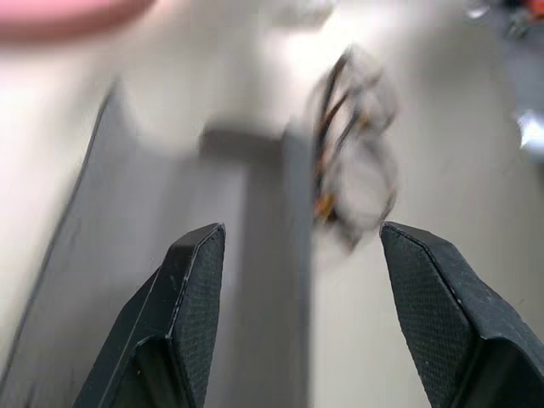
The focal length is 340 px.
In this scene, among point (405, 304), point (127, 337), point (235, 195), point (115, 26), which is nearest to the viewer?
point (127, 337)

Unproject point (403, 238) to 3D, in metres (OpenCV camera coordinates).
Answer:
(0.034, 0.009, 0.087)

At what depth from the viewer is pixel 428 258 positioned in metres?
0.073

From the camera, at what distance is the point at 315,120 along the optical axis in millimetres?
207

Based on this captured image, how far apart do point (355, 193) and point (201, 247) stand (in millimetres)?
123

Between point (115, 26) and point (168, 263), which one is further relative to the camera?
point (115, 26)

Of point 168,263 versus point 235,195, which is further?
point 235,195

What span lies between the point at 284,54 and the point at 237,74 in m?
0.038

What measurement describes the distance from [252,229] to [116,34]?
0.560 ft

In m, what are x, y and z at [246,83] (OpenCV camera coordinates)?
(-0.016, -0.080, 0.218)

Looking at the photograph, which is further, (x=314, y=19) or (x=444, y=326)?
(x=314, y=19)

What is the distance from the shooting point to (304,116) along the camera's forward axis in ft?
0.679

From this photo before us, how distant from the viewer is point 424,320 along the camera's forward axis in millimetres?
73

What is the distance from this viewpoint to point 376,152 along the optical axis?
20.0 centimetres

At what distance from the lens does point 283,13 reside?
0.251 metres

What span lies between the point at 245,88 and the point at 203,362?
7.09 inches

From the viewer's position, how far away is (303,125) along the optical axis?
0.203 m

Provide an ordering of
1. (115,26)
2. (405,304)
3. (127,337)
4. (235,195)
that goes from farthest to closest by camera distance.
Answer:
1. (115,26)
2. (235,195)
3. (405,304)
4. (127,337)

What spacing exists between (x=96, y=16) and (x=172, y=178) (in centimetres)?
14.3

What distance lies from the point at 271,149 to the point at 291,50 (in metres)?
0.092

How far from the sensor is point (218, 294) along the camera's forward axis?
0.091 meters

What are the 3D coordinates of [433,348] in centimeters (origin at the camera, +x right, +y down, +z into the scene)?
(3.4, 3.0, 7.0)

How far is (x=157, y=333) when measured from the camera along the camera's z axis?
0.058 metres
